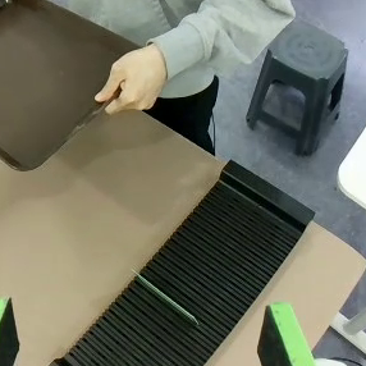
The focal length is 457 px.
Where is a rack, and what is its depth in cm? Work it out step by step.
Location: (210, 260)
Edges: (145, 265), (226, 337)
Size in pixels = √((226 - 145)² + (337 - 265)²) = 108 px
True size ≈ 17.7 cm
Distance = focal length · true size / size in pixels = 457 · 17.7 / 108 = 74.9 cm
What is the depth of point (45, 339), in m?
0.725
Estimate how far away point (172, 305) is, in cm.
70.5
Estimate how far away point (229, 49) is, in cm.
71.1
